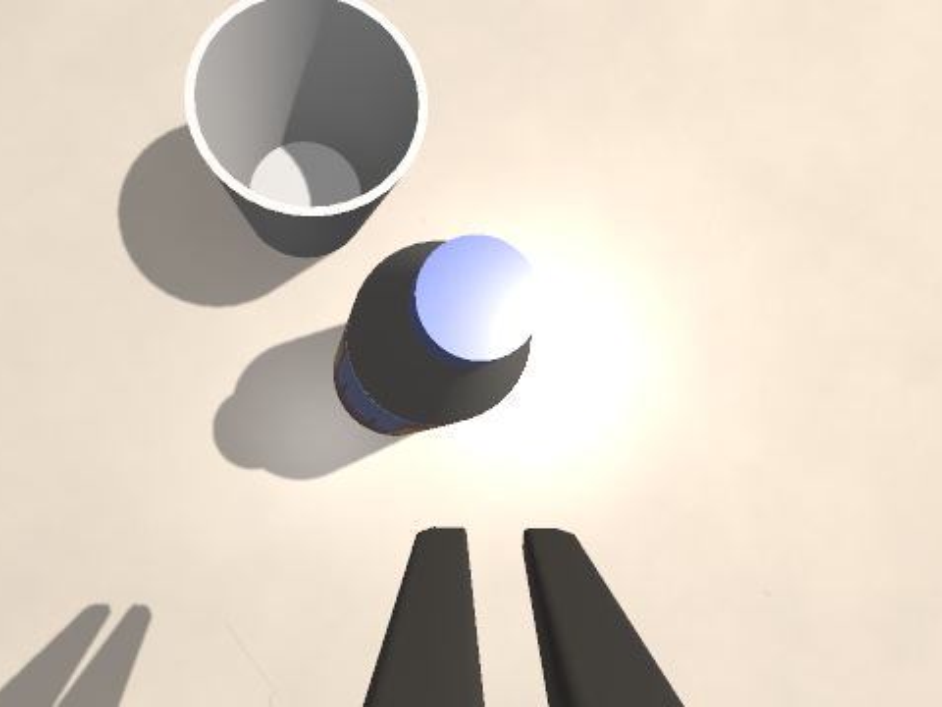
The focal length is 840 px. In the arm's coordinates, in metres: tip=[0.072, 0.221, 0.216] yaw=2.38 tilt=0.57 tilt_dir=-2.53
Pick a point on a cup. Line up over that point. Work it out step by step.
Cup: pixel (305, 116)
Where the gripper would land: (361, 487)
Gap right in the picture: about -0.029 m
Gap up in the picture: about 0.149 m
Picture right, in the arm's axes = (cos(yaw), sin(yaw)) = (cos(2.38), sin(2.38)) = (-0.724, 0.690)
Picture up, in the arm's axes = (-sin(yaw), cos(yaw)) = (-0.690, -0.724)
Move = gap right * picture right + gap up * picture up = -0.029 * (-0.724, 0.690) + 0.149 * (-0.690, -0.724) = (-0.082, -0.128) m
Target = tip + move = (0.072, 0.221) + (-0.082, -0.128) = (-0.010, 0.093) m
Length of the move = sqrt((-0.082)^2 + (-0.128)^2) = 0.152 m
Already lined up (within 0.02 m)? 0.152 >= 0.02, so no
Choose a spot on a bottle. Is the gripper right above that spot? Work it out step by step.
Bottle: pixel (452, 319)
Where the gripper would land: (361, 487)
Gap right in the picture: about 0.007 m
Gap up in the picture: about 0.043 m
Picture right, in the arm's axes = (cos(yaw), sin(yaw)) = (cos(2.38), sin(2.38)) = (-0.724, 0.690)
Picture up, in the arm's axes = (-sin(yaw), cos(yaw)) = (-0.690, -0.724)
Move = gap right * picture right + gap up * picture up = 0.007 * (-0.724, 0.690) + 0.043 * (-0.690, -0.724) = (-0.035, -0.026) m
Target = tip + move = (0.072, 0.221) + (-0.035, -0.026) = (0.037, 0.195) m
Length of the move = sqrt((-0.035)^2 + (-0.026)^2) = 0.044 m
Lined up (within 0.02 m)? 0.044 >= 0.02, so no
